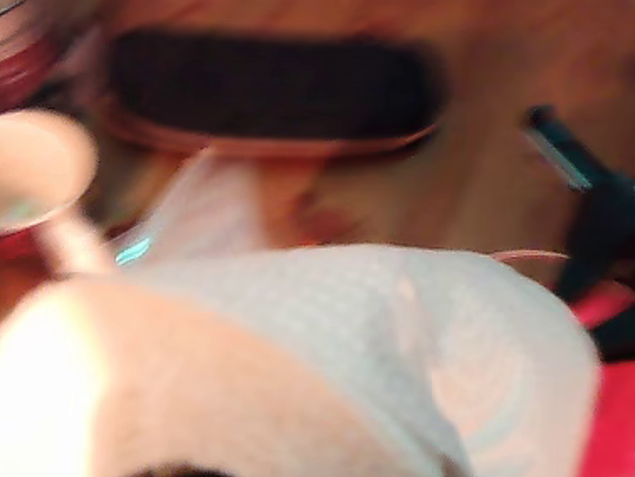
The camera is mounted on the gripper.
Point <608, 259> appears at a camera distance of 315 millimeters.
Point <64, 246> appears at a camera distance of 447 millimeters.
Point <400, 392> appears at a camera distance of 95 millimeters.
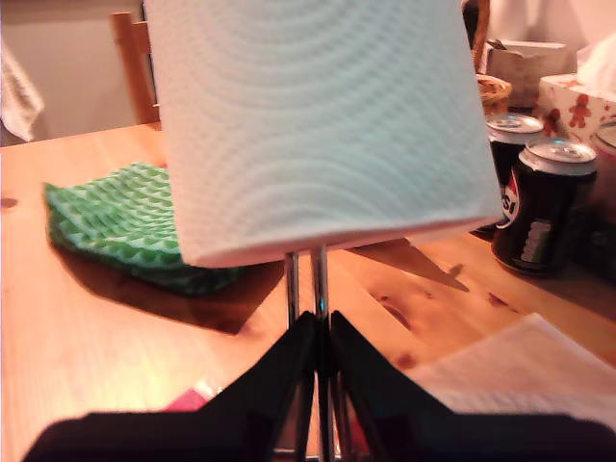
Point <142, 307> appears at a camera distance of 365 millimeters.
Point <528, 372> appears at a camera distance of 309 millimeters.
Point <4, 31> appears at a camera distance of 1438 millimeters.
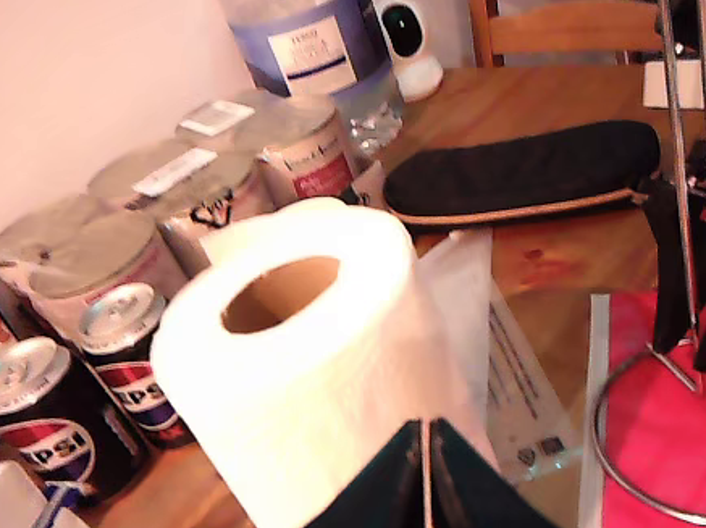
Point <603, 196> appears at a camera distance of 577 millimeters.
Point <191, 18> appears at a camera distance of 785 millimeters.
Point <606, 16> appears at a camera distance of 897 millimeters.
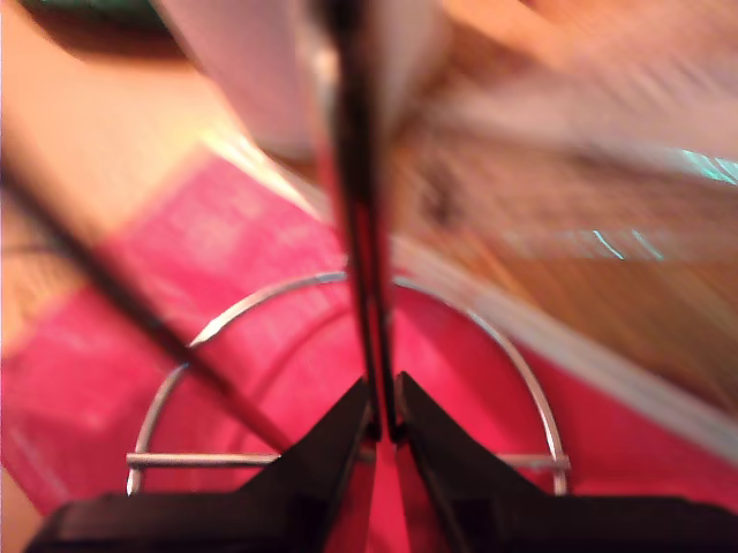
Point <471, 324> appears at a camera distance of 192 millimeters.
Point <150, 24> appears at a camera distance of 315 millimeters.
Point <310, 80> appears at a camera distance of 204 millimeters.
